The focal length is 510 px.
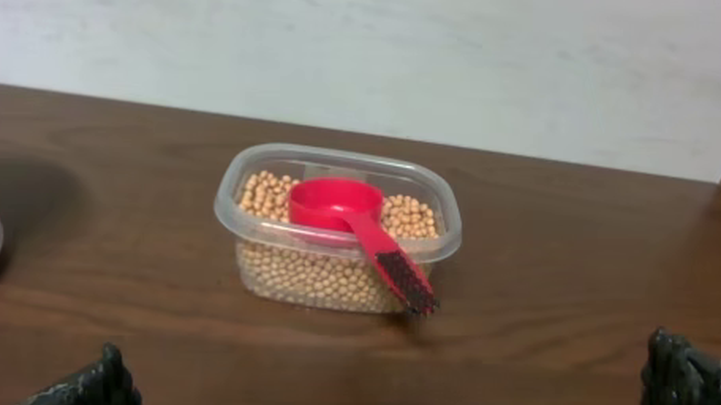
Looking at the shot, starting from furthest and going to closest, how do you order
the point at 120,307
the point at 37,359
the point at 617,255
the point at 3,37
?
1. the point at 3,37
2. the point at 617,255
3. the point at 120,307
4. the point at 37,359

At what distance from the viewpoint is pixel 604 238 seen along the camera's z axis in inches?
19.75

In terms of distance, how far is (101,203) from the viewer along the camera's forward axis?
417mm

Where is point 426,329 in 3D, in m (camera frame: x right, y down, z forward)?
(0.045, 0.088, 0.350)

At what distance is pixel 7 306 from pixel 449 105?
471mm

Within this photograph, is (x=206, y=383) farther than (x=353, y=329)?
No

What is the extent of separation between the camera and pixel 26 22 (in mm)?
537

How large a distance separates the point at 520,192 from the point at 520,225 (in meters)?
0.074

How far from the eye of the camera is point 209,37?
1.821ft

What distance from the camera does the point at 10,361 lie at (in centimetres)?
27.9

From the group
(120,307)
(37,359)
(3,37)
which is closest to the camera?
(37,359)

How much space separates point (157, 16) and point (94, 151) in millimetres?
160

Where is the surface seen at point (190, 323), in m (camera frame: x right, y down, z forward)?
(-0.106, 0.076, 0.322)

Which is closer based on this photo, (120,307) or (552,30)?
(120,307)

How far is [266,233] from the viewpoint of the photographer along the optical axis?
0.987 feet

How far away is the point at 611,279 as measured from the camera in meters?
0.439

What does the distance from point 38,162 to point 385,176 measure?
1.001ft

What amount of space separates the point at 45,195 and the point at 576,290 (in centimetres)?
43.7

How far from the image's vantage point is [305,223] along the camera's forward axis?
32.8 cm

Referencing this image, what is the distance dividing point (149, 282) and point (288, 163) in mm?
127

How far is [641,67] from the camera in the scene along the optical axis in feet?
1.953

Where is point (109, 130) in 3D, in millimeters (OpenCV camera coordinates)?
(-252, -72, 524)

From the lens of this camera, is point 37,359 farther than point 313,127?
No
